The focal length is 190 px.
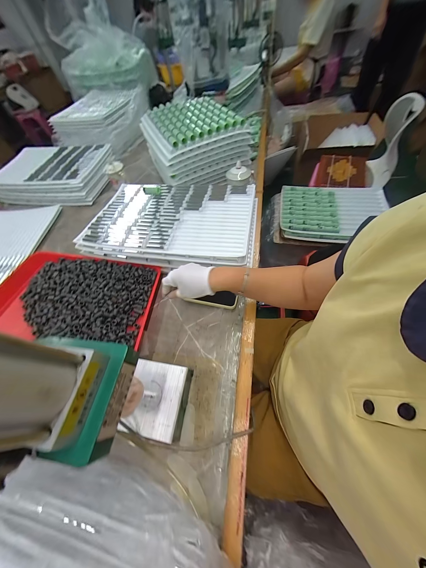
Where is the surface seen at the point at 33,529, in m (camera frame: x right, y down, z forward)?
(-0.237, 0.324, 0.248)

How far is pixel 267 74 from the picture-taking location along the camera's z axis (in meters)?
1.342

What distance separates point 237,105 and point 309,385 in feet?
4.931

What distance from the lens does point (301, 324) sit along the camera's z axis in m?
0.551

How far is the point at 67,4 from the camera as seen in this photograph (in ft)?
3.518

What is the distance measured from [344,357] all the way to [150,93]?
1.888 meters

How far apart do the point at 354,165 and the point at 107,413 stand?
1540mm

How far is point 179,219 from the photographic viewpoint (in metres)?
0.566

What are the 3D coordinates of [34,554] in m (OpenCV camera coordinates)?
(-0.209, 0.316, 0.220)

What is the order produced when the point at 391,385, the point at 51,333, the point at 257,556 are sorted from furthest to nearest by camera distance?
the point at 51,333
the point at 257,556
the point at 391,385

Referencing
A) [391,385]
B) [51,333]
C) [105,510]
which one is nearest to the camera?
[391,385]

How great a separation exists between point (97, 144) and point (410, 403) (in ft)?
4.527

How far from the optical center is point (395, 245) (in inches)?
7.45

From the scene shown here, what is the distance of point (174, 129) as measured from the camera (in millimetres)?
635

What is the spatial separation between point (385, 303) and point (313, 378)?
15.2 cm

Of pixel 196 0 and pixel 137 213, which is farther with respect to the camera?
pixel 196 0

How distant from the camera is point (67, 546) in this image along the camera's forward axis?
0.232 metres

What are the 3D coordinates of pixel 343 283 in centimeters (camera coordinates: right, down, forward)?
(16.9, 0.0, 24.3)

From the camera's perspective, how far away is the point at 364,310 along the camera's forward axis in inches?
8.09

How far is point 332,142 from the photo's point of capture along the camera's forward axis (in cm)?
157.8

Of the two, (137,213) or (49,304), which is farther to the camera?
(137,213)

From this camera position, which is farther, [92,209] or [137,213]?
[92,209]

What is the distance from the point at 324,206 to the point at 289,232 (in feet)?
0.724
